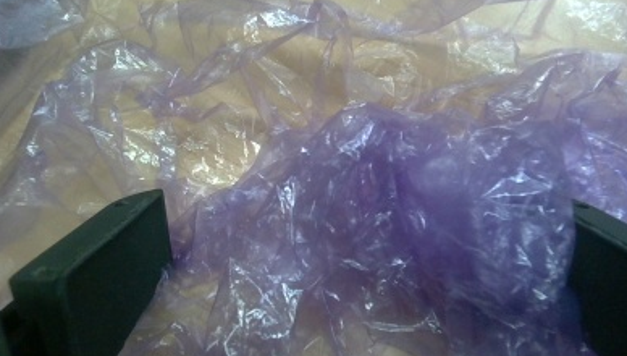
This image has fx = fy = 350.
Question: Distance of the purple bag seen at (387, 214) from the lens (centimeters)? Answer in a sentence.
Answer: The purple bag seen at (387, 214) sits 8.5 cm from the camera.

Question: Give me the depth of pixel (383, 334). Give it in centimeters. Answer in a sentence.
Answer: Seen from the camera, pixel (383, 334) lies at a depth of 7.7 cm.

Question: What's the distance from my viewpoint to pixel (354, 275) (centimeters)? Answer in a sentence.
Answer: The range from the camera to pixel (354, 275) is 8.1 cm.

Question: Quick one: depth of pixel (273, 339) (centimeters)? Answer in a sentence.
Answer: The depth of pixel (273, 339) is 7.5 cm.

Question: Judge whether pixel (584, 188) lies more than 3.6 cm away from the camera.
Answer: yes

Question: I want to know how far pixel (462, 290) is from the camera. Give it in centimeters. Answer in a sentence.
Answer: From the viewpoint of this photo, pixel (462, 290) is 7.6 cm away.

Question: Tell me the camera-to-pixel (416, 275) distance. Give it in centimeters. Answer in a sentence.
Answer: The range from the camera to pixel (416, 275) is 8.0 cm.

